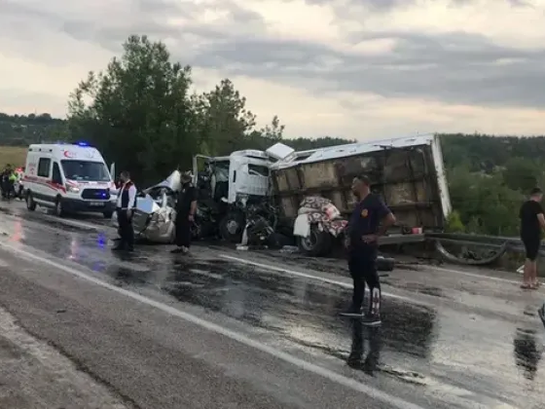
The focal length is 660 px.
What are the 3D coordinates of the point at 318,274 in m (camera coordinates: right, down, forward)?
(0.83, 1.26, 11.94)

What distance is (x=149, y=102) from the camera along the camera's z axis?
35281mm

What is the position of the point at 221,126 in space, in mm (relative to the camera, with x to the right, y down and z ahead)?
(-2968, -4548, 38273)

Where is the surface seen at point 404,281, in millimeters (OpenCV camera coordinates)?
(2272, 1333, 11410)

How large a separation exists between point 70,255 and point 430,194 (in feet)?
25.7

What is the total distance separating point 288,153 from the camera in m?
17.8

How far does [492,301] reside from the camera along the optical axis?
9.89m

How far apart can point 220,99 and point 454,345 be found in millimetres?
33711

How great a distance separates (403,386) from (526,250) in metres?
6.92

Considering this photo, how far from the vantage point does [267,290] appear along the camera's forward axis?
991 cm

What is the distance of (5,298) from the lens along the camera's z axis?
8473 millimetres

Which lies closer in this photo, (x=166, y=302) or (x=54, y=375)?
(x=54, y=375)

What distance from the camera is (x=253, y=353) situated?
20.5 feet

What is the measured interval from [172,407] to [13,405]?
45.3 inches

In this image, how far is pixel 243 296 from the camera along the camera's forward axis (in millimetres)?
9284

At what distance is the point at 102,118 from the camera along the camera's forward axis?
1438 inches

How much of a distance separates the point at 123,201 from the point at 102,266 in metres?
2.84

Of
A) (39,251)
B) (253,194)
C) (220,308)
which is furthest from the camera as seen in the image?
(253,194)

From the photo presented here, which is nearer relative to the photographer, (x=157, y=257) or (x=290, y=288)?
(x=290, y=288)

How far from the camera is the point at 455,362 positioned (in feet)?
20.7

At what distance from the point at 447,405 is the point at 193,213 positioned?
9.50 m

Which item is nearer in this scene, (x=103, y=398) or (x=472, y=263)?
(x=103, y=398)

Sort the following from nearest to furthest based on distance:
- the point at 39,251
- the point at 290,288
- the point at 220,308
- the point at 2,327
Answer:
the point at 2,327 → the point at 220,308 → the point at 290,288 → the point at 39,251
